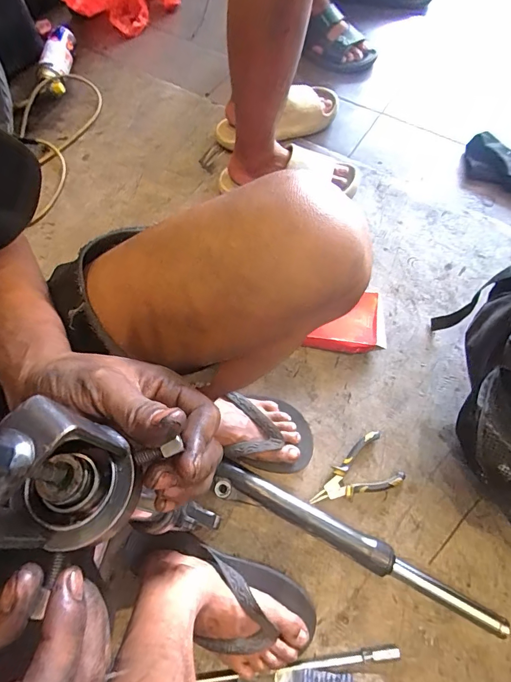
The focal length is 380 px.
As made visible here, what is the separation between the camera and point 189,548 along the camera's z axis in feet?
1.774

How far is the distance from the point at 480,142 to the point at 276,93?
0.440 metres

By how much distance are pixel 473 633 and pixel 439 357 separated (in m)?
0.391

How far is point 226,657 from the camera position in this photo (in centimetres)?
48.5

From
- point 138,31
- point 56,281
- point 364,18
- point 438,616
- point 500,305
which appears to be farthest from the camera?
point 138,31

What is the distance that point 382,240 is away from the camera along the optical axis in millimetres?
744

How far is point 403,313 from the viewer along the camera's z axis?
68.9cm

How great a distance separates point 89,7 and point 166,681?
61.30 inches

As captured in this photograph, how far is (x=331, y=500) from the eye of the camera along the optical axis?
1.878ft

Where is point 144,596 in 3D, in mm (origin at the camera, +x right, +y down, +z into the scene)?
(-121, 278, 414)

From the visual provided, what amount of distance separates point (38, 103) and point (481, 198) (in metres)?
1.088

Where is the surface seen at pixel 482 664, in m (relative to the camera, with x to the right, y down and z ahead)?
(0.298, 0.425, 0.500)

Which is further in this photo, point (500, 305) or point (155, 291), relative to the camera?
point (500, 305)

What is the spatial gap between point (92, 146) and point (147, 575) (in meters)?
0.931

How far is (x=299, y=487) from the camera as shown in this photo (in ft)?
1.924

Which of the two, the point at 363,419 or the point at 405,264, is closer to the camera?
the point at 363,419

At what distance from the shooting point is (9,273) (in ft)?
0.992

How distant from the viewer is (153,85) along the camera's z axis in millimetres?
1010

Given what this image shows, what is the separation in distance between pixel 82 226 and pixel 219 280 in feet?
2.398

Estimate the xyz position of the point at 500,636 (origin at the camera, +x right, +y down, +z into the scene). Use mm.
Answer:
(320, 386, 497)

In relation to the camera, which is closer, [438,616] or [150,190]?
[438,616]

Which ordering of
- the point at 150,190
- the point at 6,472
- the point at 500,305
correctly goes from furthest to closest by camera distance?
the point at 150,190 → the point at 500,305 → the point at 6,472

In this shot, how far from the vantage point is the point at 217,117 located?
0.917 m
